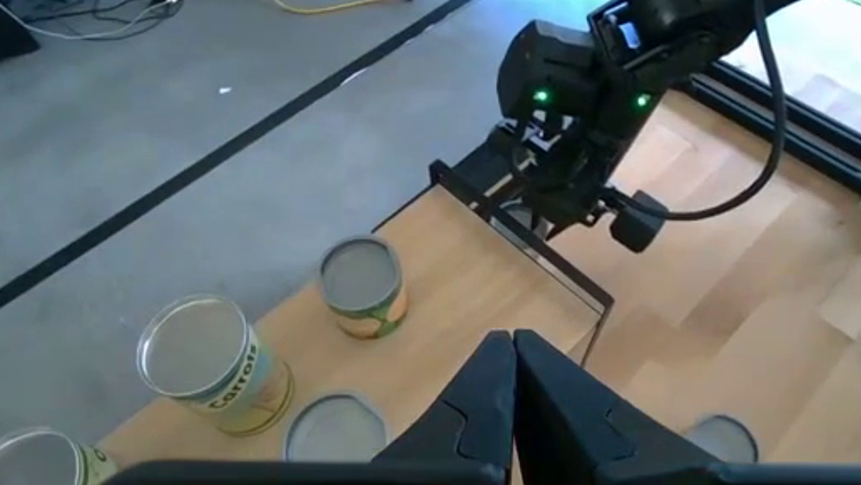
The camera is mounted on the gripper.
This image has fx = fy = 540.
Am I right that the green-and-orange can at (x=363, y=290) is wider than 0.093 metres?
no
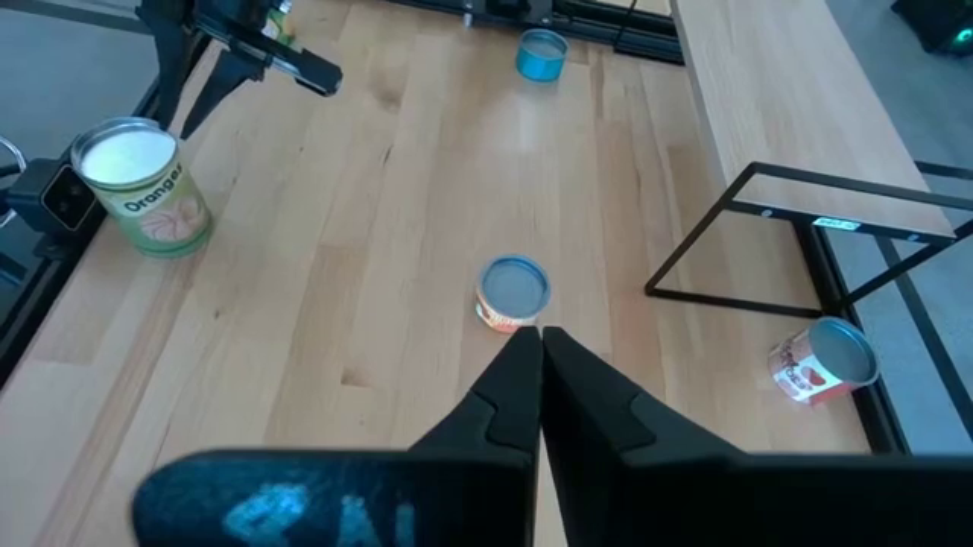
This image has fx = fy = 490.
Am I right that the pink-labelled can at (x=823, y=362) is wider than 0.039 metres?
yes
